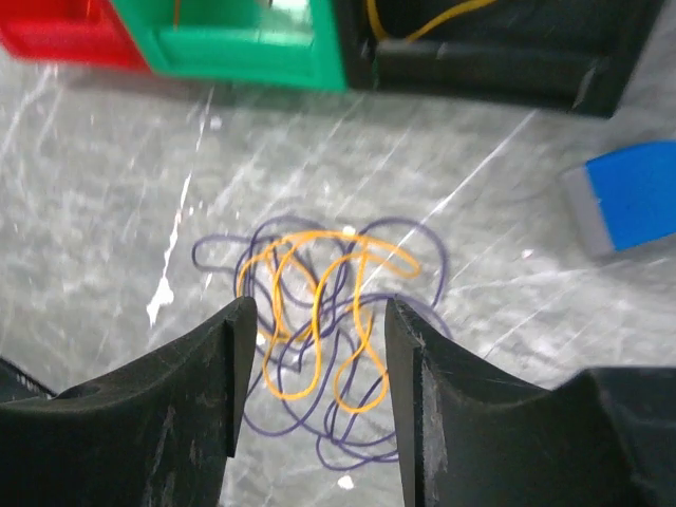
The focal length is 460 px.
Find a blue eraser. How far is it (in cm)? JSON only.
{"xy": [638, 190], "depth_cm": 19.8}
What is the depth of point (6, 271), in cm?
38.0
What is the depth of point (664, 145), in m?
0.194
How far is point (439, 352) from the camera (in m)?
0.095
